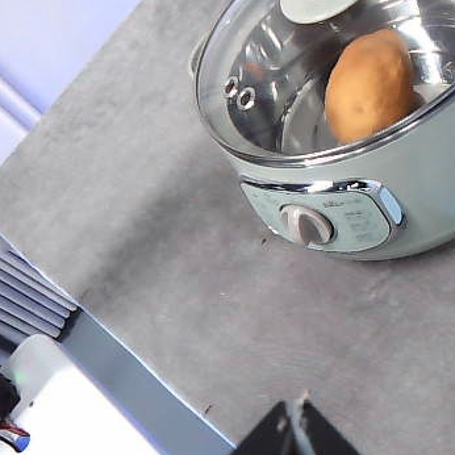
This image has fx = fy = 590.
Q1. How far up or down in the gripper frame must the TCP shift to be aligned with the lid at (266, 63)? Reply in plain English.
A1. Shift 78 mm up to line up.

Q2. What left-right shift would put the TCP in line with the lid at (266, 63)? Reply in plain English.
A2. For the lid at (266, 63): 21 mm left.

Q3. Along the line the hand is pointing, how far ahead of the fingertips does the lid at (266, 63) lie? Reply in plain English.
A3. I'd say 401 mm.

